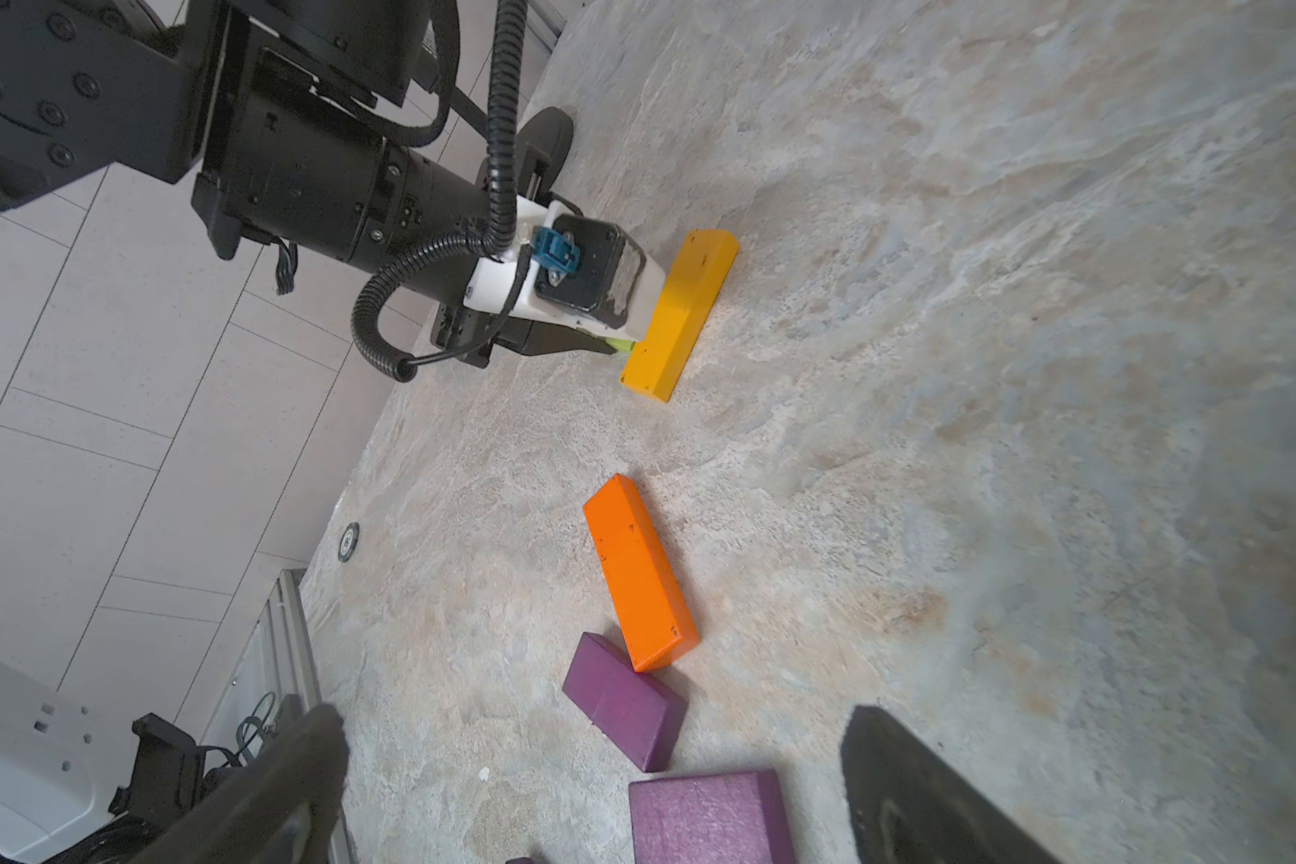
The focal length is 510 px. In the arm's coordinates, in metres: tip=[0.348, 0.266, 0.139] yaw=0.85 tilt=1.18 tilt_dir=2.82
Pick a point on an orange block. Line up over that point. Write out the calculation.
Orange block: pixel (641, 572)
Going straight down, the gripper lands at: (853, 752)
Error right in the image ≈ -0.075 m
Error up in the image ≈ 0.070 m
Image right, in the arm's axes = (cos(yaw), sin(yaw)) = (cos(0.85), sin(0.85)) = (0.660, 0.751)
Image up, in the arm's axes = (-sin(yaw), cos(yaw)) = (-0.751, 0.660)
Move = error right · image right + error up · image up = -0.075 · (0.660, 0.751) + 0.070 · (-0.751, 0.660) = (-0.102, -0.010) m
New position = tip + move = (0.348, 0.266) + (-0.102, -0.010) = (0.246, 0.256) m
Distance to move = √((-0.102)² + (-0.010)²) = 0.102 m
Lined up before moving (within 0.02 m)? 0.102 ≥ 0.02, so no
